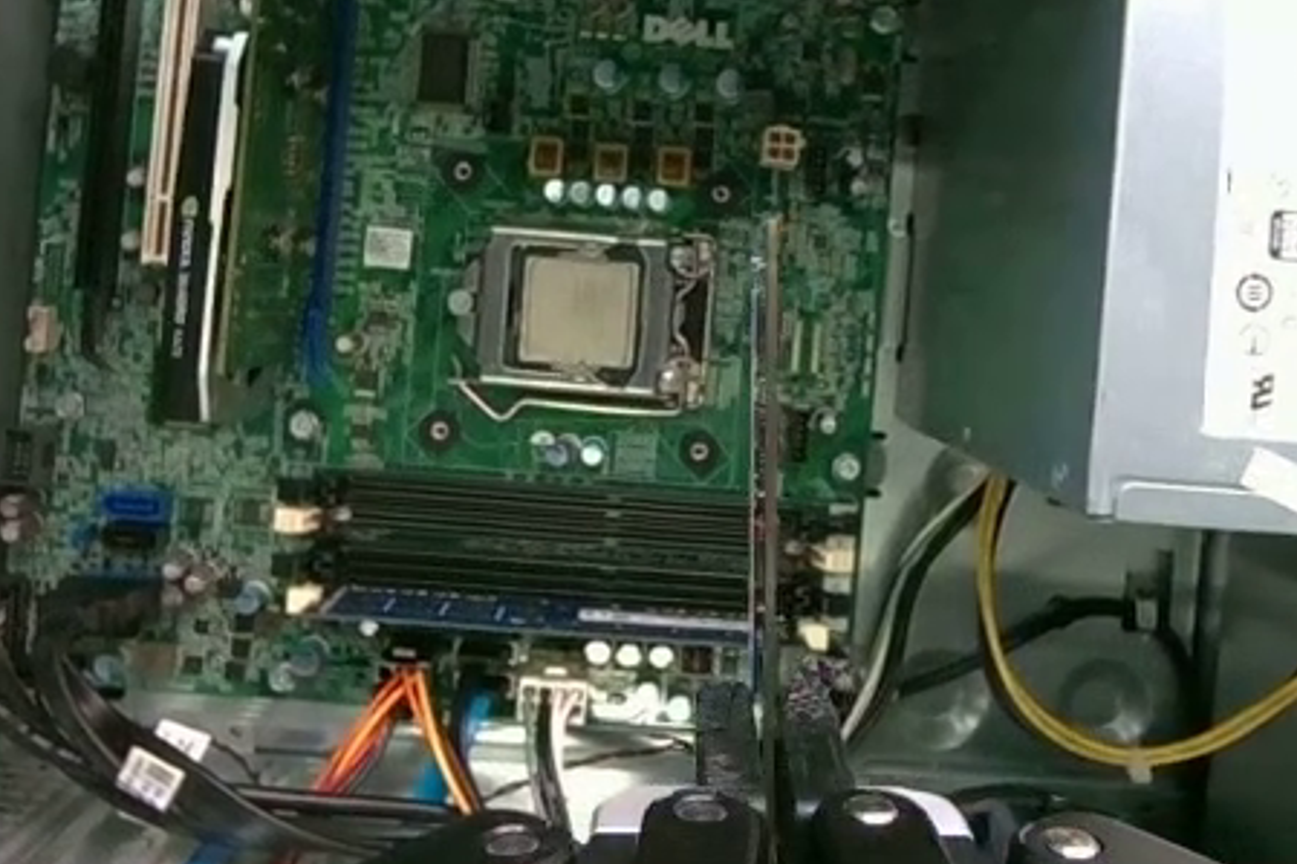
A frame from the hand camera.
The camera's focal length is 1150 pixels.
Wider than 2 centimeters? I mean the CPU socket at x=584, y=310. Return a boolean.
Answer: True
Looking at this photo, what's the depth of the CPU socket at x=584, y=310 (cm)?
Answer: 32.6
If I'm looking through this camera, how far away is the green motherboard at x=512, y=151 (cm)?
Answer: 33.2
